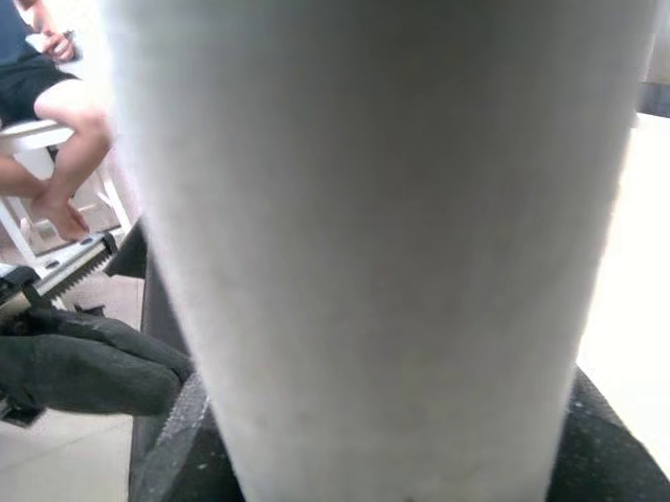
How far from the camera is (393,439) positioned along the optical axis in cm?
5.9

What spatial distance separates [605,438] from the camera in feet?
0.204

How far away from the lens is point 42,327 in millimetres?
166

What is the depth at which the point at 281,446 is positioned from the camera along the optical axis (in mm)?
60

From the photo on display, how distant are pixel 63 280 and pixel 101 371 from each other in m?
0.063

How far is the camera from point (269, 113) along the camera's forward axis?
0.042 metres

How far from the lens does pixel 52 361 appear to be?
155 millimetres

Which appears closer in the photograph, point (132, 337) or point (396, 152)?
point (396, 152)

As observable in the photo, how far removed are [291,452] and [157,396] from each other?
0.108 metres

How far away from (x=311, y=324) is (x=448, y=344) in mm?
17

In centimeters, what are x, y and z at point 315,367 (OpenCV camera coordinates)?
(-0.2, 1.5, 5.4)

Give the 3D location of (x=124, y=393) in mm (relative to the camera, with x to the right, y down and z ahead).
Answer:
(-75, 53, 151)

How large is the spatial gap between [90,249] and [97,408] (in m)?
0.088

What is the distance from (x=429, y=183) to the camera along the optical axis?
0.146 ft

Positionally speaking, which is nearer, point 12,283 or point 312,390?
point 312,390

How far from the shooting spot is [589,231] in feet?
0.171

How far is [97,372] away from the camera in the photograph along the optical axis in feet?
0.500

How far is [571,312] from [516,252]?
1.5 centimetres

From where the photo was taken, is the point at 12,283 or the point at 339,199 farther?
the point at 12,283

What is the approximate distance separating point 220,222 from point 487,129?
0.030 m

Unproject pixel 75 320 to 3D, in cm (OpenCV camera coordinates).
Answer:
(-10.3, 3.0, 16.8)
